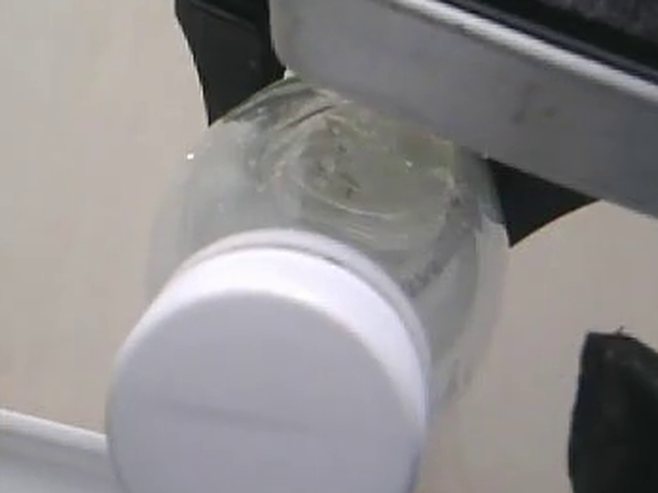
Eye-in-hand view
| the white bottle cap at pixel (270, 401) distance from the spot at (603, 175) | 2.1 in |
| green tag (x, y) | not visible |
